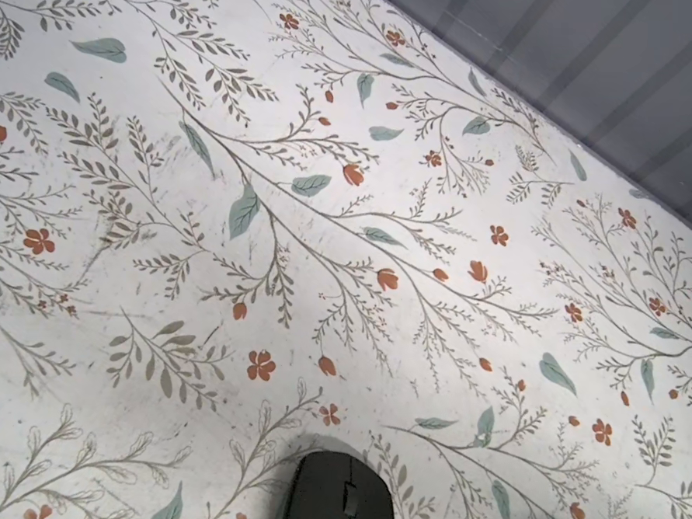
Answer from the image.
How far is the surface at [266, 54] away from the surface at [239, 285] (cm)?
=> Looks like 17.6 centimeters.
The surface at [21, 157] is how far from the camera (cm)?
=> Roughly 27.0 centimeters.
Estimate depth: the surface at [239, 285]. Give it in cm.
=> I'd say 29.1 centimeters.
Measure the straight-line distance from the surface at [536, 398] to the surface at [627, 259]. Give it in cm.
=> Straight line: 16.9 centimeters.
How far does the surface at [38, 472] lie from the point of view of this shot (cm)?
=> It's roughly 20.3 centimeters from the lens.
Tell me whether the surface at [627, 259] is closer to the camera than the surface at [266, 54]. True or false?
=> False.
